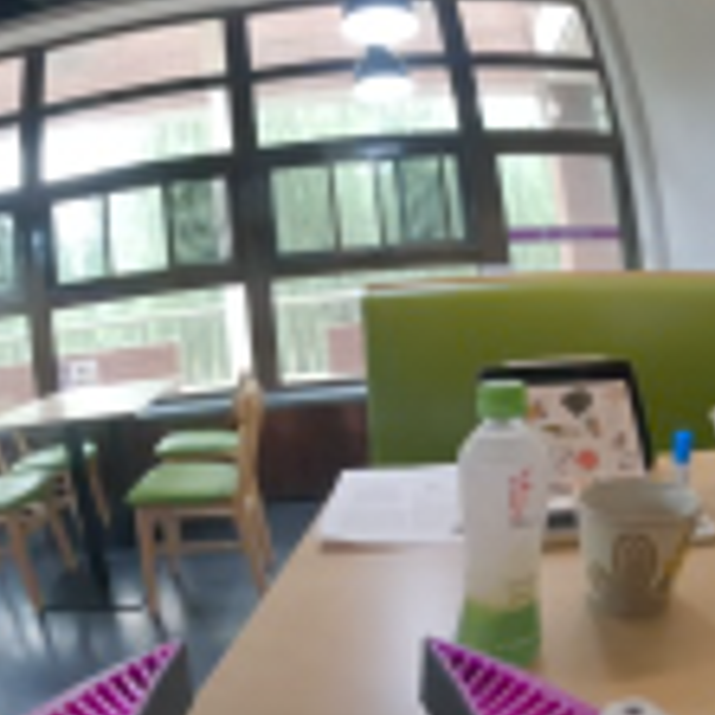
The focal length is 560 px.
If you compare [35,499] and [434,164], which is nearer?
[35,499]

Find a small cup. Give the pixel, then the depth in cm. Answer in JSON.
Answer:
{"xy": [640, 537], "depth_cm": 35.8}

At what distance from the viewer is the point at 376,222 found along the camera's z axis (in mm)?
3227

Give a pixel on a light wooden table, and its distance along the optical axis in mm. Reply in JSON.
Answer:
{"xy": [325, 647], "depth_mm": 385}

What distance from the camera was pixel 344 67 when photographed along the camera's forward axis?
317.6 centimetres

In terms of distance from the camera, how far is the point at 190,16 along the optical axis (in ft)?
9.975

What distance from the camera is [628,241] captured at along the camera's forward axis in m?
3.193

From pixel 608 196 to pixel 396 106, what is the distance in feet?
4.652

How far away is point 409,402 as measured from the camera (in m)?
1.398

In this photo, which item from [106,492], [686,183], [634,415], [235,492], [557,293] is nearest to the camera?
[634,415]

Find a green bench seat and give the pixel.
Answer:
(486, 357)

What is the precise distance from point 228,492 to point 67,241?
7.057 ft

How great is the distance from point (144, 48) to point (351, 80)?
1329 mm

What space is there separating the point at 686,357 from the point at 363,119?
8.290ft

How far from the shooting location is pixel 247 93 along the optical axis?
314.6cm

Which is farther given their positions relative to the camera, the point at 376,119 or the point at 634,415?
the point at 376,119

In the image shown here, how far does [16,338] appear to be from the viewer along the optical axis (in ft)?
9.951

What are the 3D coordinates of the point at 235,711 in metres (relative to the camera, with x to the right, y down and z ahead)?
(-0.075, 0.226, 0.305)

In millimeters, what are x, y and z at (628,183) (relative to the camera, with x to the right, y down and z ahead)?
(1717, -1138, 3152)

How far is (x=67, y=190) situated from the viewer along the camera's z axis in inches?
119.54
